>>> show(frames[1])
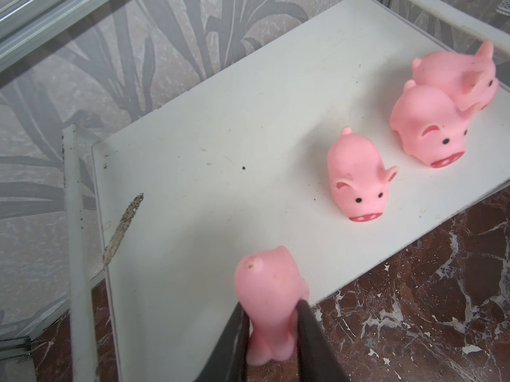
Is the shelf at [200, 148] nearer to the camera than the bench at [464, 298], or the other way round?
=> the shelf
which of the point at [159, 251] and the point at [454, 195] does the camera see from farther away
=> the point at [159, 251]
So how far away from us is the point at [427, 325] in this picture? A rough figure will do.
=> ~34cm
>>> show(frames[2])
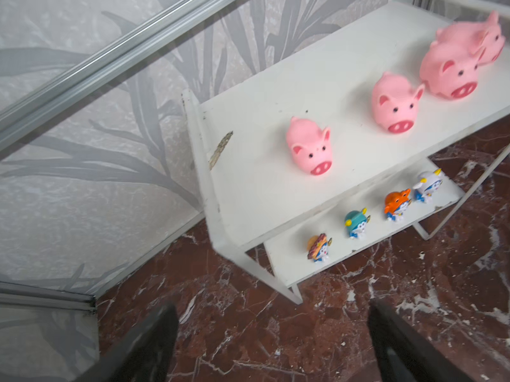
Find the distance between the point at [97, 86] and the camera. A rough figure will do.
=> ~34cm
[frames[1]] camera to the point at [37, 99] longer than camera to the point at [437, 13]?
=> yes
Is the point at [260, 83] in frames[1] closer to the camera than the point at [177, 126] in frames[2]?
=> yes
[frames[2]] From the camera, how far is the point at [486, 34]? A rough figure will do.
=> ~15cm
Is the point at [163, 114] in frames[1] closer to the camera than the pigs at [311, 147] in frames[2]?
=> no
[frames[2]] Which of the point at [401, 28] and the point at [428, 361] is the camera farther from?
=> the point at [401, 28]
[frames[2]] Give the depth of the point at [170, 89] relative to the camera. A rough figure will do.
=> ~43cm
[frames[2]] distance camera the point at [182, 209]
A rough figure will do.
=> ~63cm
